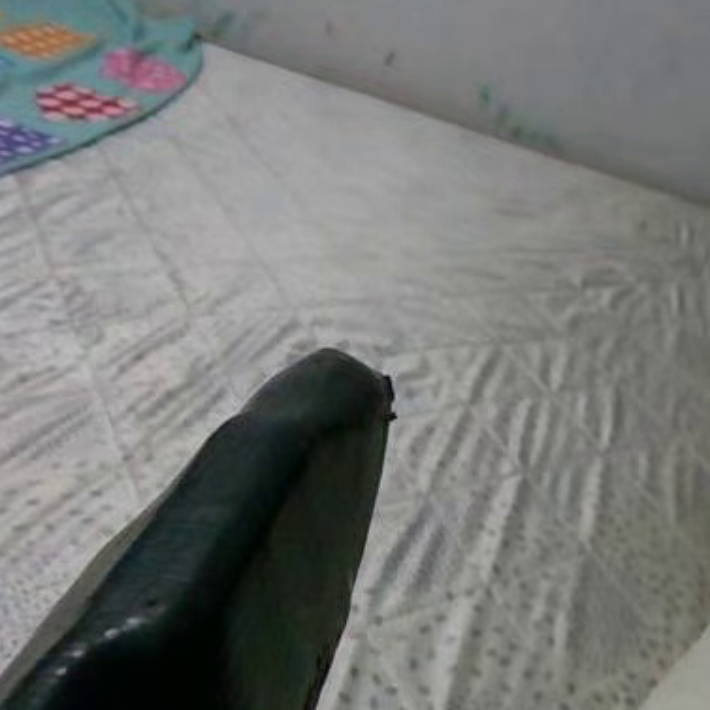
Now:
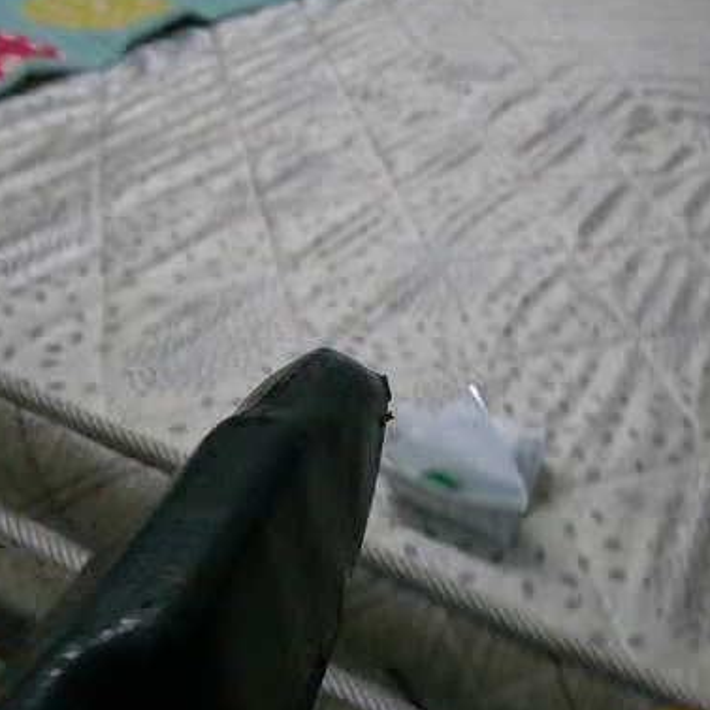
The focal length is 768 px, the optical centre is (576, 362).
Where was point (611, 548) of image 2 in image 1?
out of view
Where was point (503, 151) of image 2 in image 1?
[119, 422]
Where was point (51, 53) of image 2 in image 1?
out of view
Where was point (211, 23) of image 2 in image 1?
out of view
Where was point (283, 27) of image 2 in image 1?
out of view
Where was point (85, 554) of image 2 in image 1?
out of view
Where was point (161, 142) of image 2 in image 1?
out of view
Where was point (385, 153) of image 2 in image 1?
out of view
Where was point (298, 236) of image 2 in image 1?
out of view
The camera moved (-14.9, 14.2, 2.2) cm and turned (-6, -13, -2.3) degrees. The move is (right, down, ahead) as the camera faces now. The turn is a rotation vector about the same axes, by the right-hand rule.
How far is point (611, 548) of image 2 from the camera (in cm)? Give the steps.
Match in image 1: out of view, so can't triangulate
Depth ≈ 36.1 cm
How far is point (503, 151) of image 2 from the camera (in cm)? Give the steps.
Match in image 1: (119, 422)
Lens distortion: small
With the camera's turn undone = (119, 422) rotated by (6, 13, 2.3) degrees = (330, 326)
Disparity in y = 326 − 151 = 175 px
Pixels from centre = 326 − 362 = -36 px
Depth = (focal length × move down − pixels from centre × move ahead) / disparity = (768 × 14.2 − (-36) × 2.2) / 175 = (10905.6 − (-79.2)) / 175 = 10984.8 / 175 = 62.8 cm
